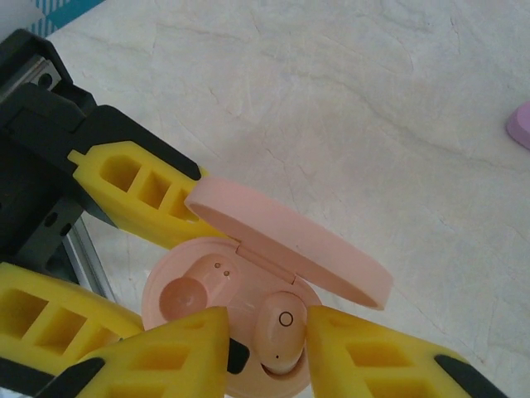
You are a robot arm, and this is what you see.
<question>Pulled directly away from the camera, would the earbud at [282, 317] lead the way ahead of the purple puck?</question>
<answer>no</answer>
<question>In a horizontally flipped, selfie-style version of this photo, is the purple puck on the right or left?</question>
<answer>left</answer>
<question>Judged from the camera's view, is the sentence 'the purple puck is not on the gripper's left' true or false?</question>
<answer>true</answer>
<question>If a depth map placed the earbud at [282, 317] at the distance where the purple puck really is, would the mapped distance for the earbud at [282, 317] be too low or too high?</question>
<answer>too high</answer>
